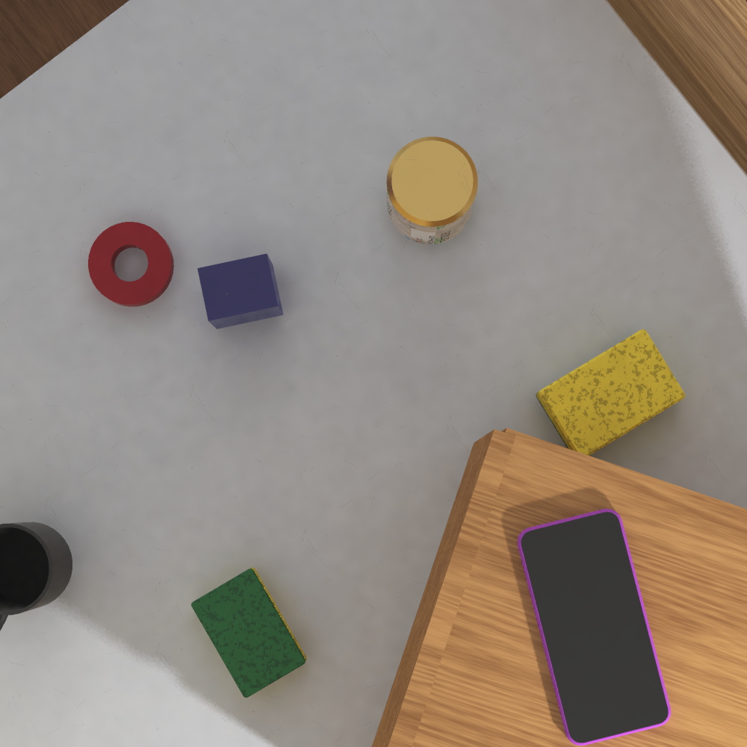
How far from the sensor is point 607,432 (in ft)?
4.870

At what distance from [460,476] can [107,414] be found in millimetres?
310

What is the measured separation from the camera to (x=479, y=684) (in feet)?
3.930

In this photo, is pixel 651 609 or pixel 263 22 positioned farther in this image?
pixel 263 22

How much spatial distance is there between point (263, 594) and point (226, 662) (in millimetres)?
65

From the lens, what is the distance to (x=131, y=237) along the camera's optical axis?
4.996 feet

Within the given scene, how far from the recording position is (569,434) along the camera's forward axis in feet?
4.871

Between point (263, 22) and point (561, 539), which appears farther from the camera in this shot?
point (263, 22)

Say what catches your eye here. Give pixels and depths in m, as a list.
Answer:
- sponge (249, 632): 1.491 m

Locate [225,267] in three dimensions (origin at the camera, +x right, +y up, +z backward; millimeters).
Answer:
(-122, 88, -1468)

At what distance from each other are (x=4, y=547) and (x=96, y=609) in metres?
0.096

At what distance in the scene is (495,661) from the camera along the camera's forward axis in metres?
1.199

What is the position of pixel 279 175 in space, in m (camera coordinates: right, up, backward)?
(-0.082, 0.172, -1.544)

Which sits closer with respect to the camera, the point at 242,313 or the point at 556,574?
the point at 556,574

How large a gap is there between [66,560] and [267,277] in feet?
0.968

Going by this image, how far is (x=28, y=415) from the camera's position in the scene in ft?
5.028

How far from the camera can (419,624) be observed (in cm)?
136.6

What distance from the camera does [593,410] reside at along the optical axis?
1.486 metres
